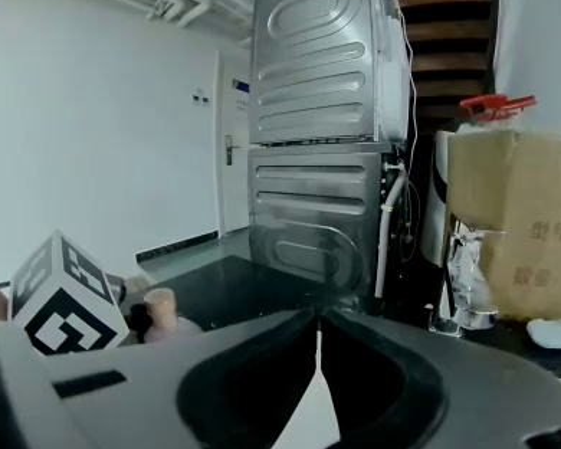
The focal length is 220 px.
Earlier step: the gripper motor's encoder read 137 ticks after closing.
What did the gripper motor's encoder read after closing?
It read 137 ticks after closing.

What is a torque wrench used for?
Tightening bolts to a set torque

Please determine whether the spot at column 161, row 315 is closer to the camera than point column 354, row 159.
yes

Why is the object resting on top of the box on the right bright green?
It isn't green; the object on top of that box is red.

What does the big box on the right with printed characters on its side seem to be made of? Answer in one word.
Cardboard

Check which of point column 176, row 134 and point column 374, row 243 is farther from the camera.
point column 176, row 134

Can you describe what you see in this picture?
A gripper is in the foreground of a room with a cube bearing black-and-white markers on the left, two stacked metal appliance-like panels in the middle, a door and pale wall behind, and a large box on the right.

